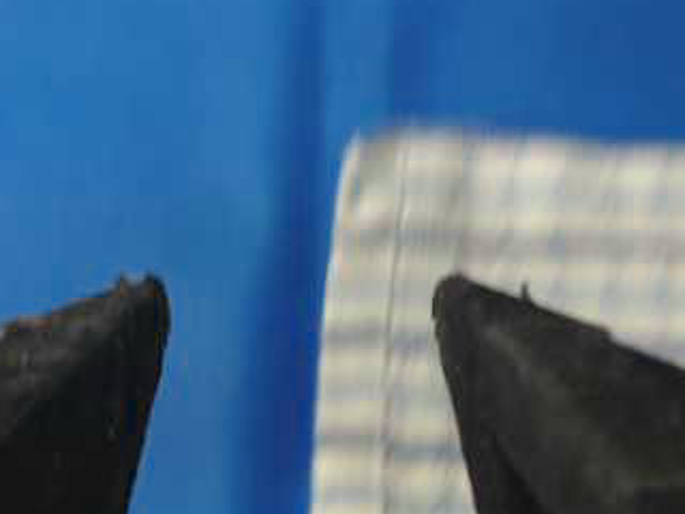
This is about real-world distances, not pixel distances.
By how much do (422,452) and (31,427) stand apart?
0.834 feet

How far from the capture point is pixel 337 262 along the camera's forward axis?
0.381 meters

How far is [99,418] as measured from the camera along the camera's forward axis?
0.126 metres

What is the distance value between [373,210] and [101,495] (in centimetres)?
25.9

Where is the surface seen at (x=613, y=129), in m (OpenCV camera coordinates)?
(0.077, -0.036, 0.396)

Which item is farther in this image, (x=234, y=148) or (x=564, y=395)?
(x=234, y=148)

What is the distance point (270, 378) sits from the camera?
0.370 meters

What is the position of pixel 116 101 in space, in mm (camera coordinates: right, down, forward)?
(-68, -47, 418)

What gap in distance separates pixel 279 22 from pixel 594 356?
0.322 m

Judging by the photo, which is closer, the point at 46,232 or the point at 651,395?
the point at 651,395

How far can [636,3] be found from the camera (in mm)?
416

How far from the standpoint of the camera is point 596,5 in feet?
1.367

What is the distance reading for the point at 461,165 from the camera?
39.1cm

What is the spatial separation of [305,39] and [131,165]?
6.6cm

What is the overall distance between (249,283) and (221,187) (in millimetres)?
33

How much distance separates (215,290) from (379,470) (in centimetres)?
7.2

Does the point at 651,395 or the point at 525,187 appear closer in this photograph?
the point at 651,395

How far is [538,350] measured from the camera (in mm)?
118

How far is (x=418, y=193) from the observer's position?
0.387 m

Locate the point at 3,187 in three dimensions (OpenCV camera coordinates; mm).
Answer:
(-100, -20, 407)

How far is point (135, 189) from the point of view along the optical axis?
15.86 inches
